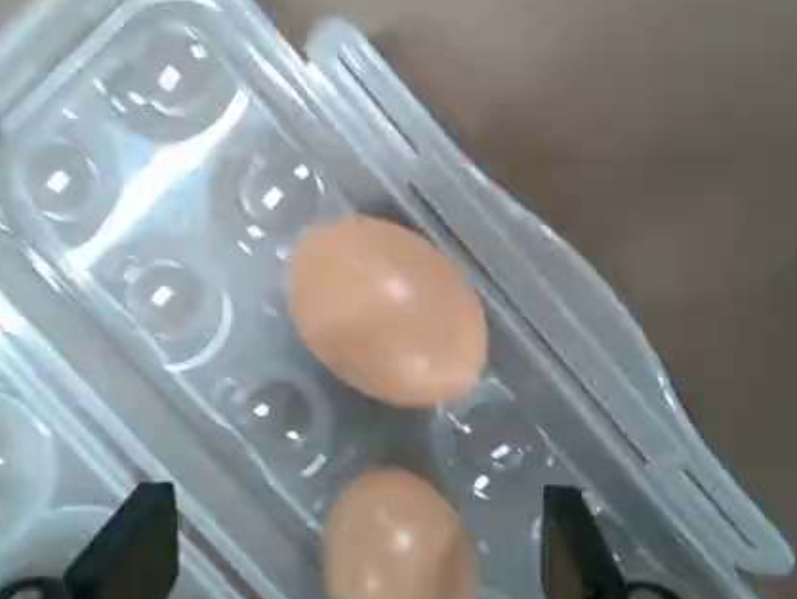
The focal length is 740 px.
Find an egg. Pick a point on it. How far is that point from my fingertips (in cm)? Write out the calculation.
Where the fingertips would meet: at (362, 506), depth ≈ 15.6 cm
Egg: at (384, 308), depth ≈ 18.3 cm
Forward = object depth - fingertip depth = 18.3 - 15.6 = 2.7 cm
Right of the fingertips ≈ 0.4 cm
Down from the fingertips ≈ -4.0 cm
Distance = √(forward² + right² + down²) = √(2.7² + 0.4² + (-4.0)²) = 4.8 cm
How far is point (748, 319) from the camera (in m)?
0.21
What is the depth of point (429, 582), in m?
0.19
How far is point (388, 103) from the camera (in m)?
0.19
